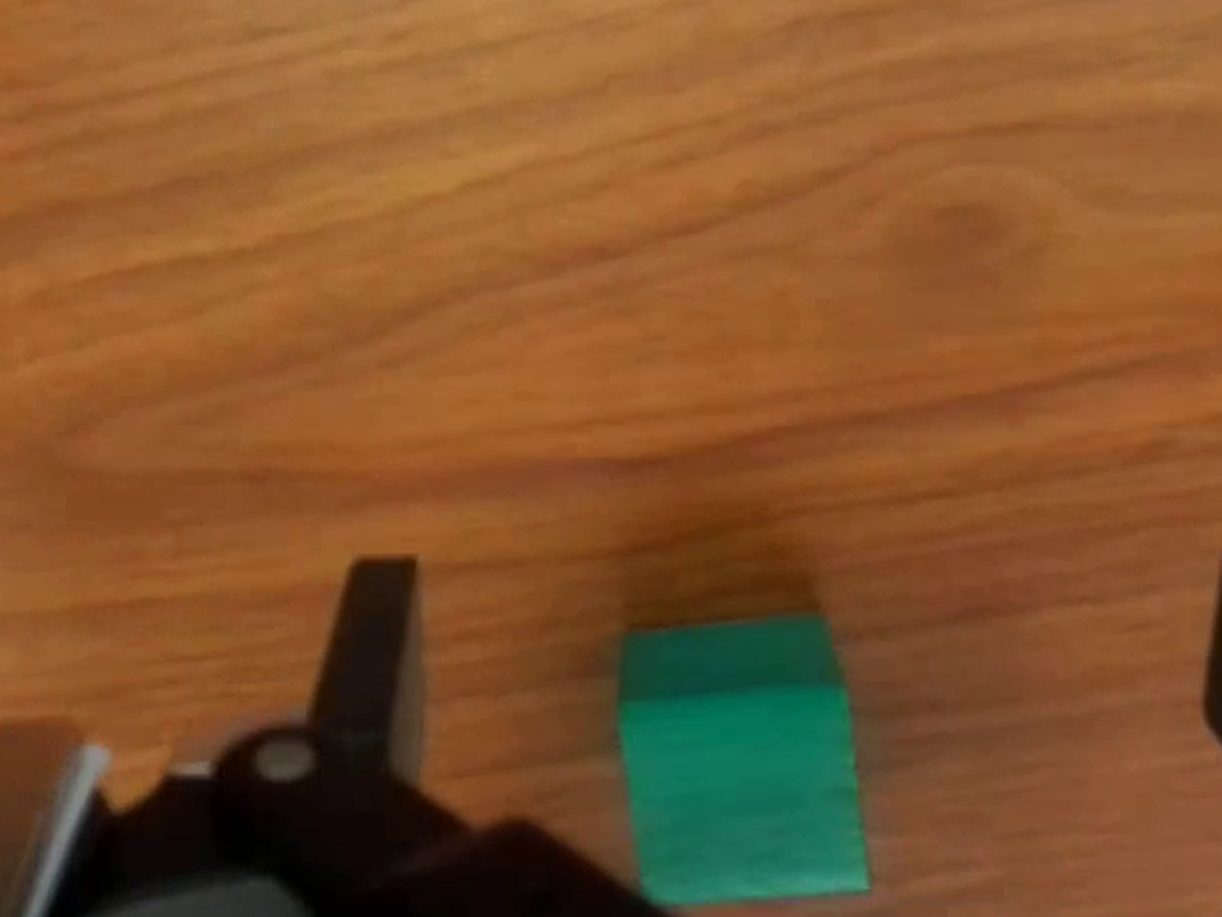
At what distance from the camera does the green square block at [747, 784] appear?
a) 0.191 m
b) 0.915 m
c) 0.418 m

a)

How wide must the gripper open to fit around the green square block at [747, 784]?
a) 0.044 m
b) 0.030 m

b)

